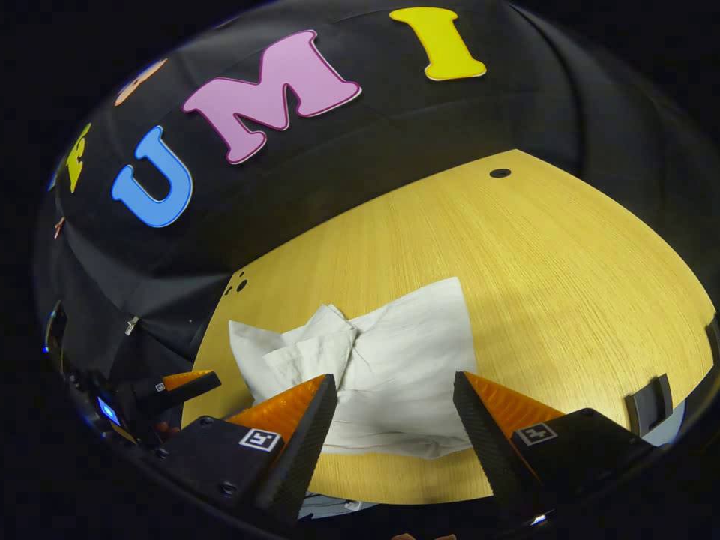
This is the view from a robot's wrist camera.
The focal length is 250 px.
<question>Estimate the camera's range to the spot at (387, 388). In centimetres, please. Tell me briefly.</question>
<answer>Along the camera's viewing axis, the spot at (387, 388) is 25.9 centimetres out.</answer>
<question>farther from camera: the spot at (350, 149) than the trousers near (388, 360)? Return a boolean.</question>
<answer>True</answer>
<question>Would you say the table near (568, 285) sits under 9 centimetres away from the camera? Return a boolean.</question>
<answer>False</answer>
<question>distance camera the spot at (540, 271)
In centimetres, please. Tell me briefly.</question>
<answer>From where the picture was taken, the spot at (540, 271) is about 25.7 centimetres away.</answer>
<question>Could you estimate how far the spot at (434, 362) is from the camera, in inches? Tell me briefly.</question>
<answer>The spot at (434, 362) appears at a camera distance of 10.1 inches.</answer>
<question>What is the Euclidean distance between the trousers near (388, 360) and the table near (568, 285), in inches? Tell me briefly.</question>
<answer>Going straight from the trousers near (388, 360) to the table near (568, 285) covers 10.3 inches.</answer>
